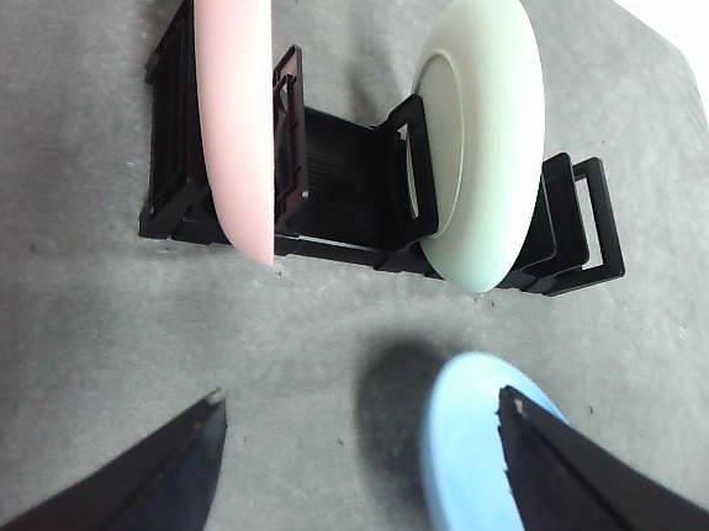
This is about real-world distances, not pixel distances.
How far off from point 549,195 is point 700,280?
0.398 metres

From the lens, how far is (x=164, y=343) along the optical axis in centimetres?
32.4

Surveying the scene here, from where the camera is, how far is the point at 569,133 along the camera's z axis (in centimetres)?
67.0

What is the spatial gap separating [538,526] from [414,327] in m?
0.337

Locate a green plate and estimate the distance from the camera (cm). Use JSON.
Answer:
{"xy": [483, 128], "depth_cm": 30.3}

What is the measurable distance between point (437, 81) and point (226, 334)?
8.27 inches

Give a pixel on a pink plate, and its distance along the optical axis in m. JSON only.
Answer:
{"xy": [237, 111], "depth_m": 0.218}

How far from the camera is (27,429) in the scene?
27.5 cm

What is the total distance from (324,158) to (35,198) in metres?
0.198

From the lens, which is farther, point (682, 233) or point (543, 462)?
point (682, 233)

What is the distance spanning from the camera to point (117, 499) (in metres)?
0.081

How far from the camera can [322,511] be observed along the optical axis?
1.142 ft

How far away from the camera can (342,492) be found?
360 mm

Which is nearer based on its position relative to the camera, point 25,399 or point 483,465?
point 25,399

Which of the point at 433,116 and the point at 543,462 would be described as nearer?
the point at 543,462

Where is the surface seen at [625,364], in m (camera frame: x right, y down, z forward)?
(0.289, 0.105, 0.594)

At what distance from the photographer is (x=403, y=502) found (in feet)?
1.258

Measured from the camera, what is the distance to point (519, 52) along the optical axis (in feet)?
0.963

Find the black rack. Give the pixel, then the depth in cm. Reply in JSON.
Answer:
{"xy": [354, 184], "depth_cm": 43.8}

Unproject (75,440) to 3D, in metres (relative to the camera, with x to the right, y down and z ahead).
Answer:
(-0.140, 0.088, 0.284)
